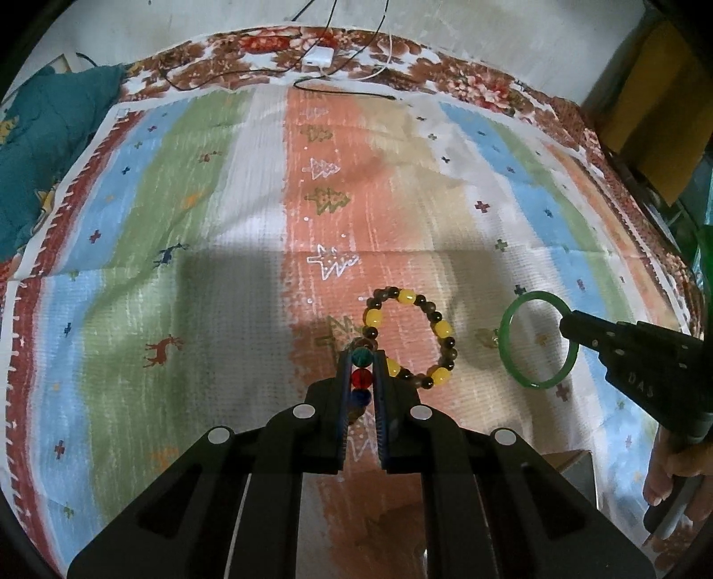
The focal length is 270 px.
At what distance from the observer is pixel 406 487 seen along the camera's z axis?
5.98 inches

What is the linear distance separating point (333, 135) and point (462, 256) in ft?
0.759

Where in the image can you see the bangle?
[535, 384]

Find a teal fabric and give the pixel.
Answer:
(49, 147)

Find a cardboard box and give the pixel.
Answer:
[660,112]

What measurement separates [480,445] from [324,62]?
724 millimetres

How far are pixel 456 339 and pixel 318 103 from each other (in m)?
0.400

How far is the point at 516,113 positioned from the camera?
597 millimetres

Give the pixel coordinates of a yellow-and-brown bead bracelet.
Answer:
[408,295]

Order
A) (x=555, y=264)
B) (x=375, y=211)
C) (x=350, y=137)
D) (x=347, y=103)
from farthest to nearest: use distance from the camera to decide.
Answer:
(x=347, y=103)
(x=350, y=137)
(x=555, y=264)
(x=375, y=211)

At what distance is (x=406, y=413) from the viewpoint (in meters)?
0.075

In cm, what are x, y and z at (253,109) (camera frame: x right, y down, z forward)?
(-16.8, -28.8, 33.1)

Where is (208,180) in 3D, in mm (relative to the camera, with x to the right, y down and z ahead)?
(-167, -125, 247)

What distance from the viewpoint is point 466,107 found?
504 mm

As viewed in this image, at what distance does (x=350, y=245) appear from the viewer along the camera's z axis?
0.791ft

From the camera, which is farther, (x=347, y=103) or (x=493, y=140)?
(x=493, y=140)

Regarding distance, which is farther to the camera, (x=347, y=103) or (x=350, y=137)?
(x=347, y=103)

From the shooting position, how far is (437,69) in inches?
21.65

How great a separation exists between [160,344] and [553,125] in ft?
3.703

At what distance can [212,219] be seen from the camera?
0.221 meters

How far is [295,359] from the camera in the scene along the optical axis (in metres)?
0.184
